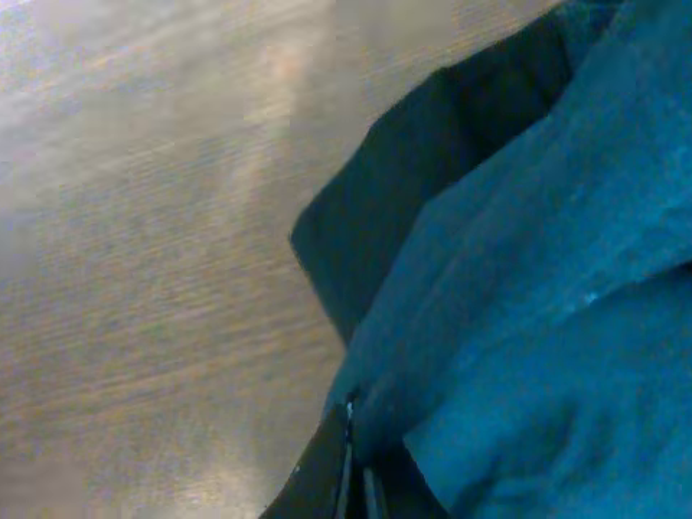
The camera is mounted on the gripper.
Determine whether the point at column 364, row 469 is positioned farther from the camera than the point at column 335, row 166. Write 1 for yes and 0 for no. 0
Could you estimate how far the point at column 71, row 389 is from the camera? About 18.7 cm
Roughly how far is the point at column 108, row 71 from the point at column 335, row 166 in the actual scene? About 12.7 cm
